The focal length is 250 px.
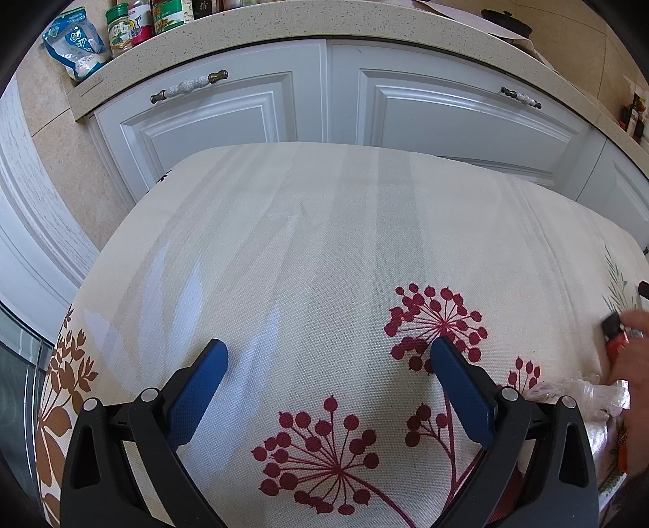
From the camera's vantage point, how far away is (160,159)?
0.317 metres

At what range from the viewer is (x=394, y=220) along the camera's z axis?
163 mm

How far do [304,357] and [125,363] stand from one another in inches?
4.19

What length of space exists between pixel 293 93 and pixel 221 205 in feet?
0.781

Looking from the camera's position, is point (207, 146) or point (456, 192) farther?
point (207, 146)

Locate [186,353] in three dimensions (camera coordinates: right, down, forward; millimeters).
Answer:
(-72, 41, 108)

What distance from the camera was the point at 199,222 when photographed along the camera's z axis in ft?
0.542

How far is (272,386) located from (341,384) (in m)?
0.031

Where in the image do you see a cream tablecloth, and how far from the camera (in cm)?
(283,252), 14.6 cm

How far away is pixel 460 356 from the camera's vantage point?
8.8 centimetres

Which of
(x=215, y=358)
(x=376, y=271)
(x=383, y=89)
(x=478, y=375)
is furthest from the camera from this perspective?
(x=383, y=89)

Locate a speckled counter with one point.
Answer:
(283,24)

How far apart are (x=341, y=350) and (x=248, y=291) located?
2.31 inches

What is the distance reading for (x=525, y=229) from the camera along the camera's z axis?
161 millimetres

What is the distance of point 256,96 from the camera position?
28.1cm

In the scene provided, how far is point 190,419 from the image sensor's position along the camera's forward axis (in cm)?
6.6

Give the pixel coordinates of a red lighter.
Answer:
(614, 337)

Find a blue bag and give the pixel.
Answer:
(77,44)

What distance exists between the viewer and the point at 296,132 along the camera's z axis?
1.131 feet

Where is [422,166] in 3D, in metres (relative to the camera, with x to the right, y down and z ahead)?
(0.089, -0.100, 0.208)

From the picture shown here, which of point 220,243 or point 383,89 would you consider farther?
point 383,89
